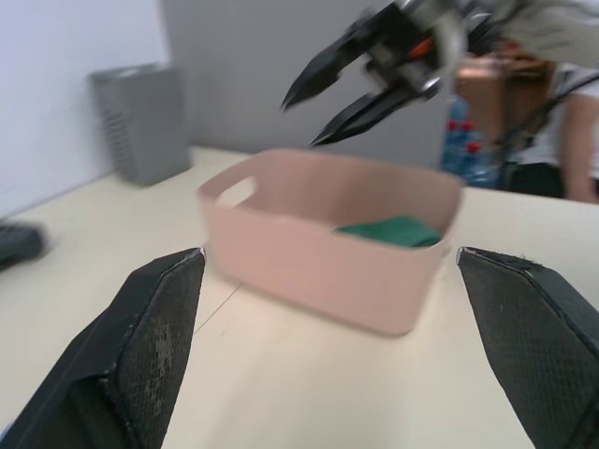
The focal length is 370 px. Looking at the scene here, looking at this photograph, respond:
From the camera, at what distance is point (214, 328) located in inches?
13.25

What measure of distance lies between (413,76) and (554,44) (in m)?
0.117

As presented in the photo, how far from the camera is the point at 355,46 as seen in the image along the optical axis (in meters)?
0.272

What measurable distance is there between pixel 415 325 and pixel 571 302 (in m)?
0.282

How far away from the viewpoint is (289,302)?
14.24 inches

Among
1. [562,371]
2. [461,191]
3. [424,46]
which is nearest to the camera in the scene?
[562,371]

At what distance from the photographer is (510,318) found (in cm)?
7.8

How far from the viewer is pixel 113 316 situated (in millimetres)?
63

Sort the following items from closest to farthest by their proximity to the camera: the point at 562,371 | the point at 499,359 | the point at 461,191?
the point at 562,371, the point at 499,359, the point at 461,191

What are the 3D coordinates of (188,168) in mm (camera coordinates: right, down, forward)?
(-219, -105, 702)

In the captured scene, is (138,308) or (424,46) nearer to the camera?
(138,308)

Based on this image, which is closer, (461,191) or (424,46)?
(424,46)

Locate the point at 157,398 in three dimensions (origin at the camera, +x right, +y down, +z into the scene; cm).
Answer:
(-2.7, 3.2, 6.7)

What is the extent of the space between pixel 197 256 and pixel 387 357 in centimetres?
24.9

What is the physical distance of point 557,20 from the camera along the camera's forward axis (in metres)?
0.267

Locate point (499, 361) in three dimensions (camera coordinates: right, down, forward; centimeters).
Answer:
(4.4, 3.1, 8.2)

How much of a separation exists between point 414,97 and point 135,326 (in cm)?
25.8

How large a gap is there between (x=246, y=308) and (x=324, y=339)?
3.33 inches

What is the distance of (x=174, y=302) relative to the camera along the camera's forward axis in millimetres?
76

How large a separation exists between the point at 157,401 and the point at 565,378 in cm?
7.2

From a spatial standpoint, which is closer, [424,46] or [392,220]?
[424,46]

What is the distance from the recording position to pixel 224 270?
14.43 inches

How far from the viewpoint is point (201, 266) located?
0.099 meters
